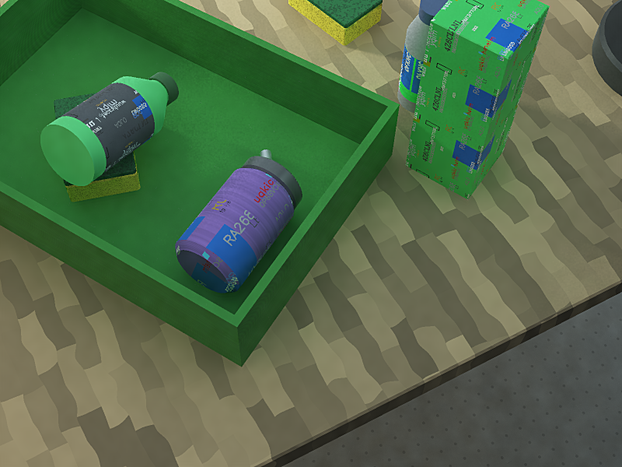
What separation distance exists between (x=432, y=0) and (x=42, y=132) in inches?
14.16

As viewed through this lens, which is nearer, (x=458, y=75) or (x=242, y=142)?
(x=458, y=75)

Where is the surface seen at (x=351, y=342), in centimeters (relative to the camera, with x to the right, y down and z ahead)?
(3.4, 9.3, 78.2)

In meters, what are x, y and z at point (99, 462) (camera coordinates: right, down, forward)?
(-0.166, 0.180, 0.723)

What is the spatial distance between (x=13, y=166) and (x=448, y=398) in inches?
32.12

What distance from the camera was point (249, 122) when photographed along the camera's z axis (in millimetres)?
902

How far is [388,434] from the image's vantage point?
4.599 ft

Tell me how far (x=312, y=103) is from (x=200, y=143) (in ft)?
0.38

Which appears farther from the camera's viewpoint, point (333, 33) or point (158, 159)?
point (333, 33)

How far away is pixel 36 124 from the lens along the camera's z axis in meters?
0.90

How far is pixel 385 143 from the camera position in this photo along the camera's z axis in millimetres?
844

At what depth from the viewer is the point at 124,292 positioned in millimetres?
789

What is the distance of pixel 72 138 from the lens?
2.481 feet

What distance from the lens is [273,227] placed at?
78.5cm

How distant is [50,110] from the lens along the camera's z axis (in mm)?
905

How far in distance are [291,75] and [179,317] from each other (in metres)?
0.26

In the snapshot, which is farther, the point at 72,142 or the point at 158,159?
the point at 158,159
